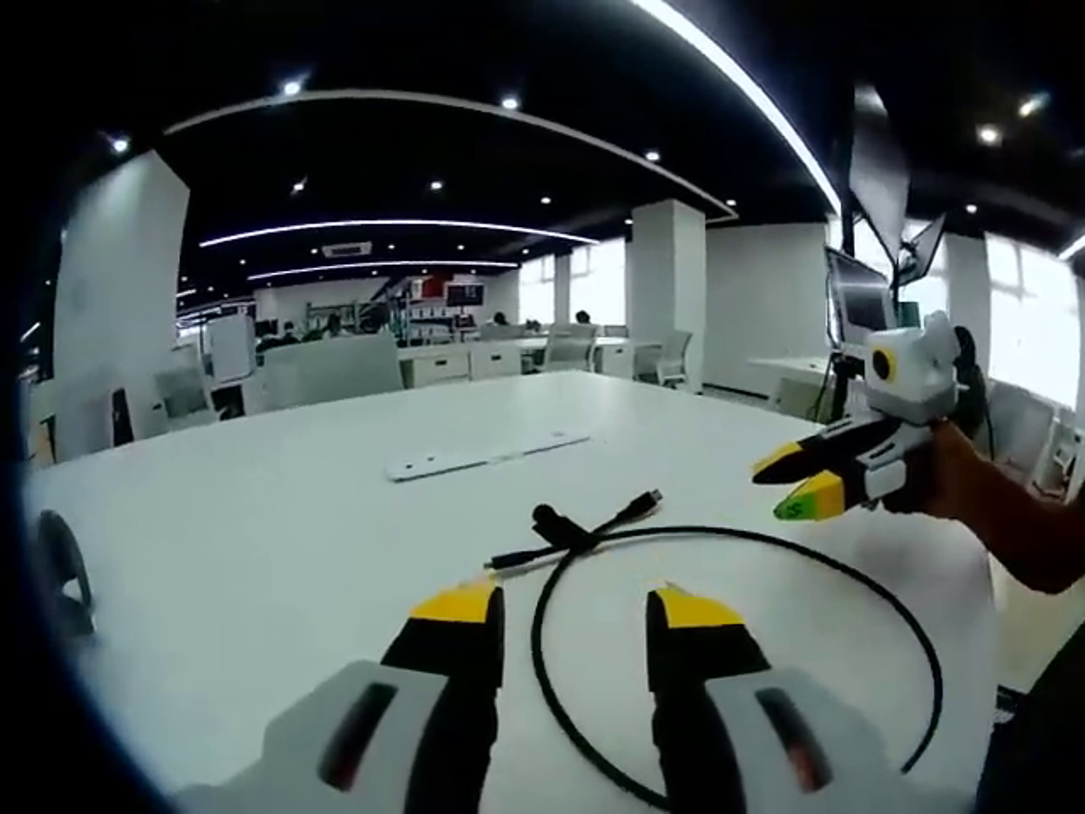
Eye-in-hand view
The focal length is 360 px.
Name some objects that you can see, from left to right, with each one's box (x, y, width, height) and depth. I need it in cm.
1. white office chair: [264, 331, 139, 79]; 92.2 cm
2. white desk: [398, 337, 263, 24]; 284.7 cm
3. white drawer cabinet: [412, 353, 58, 35]; 231.7 cm
4. black monitor: [446, 285, 37, 22]; 513.2 cm
5. white drawer cabinet: [470, 343, 52, 37]; 247.1 cm
6. white office chair: [539, 324, 58, 47]; 276.9 cm
7. white drawer cabinet: [597, 344, 37, 34]; 320.8 cm
8. white office chair: [653, 331, 39, 57]; 360.1 cm

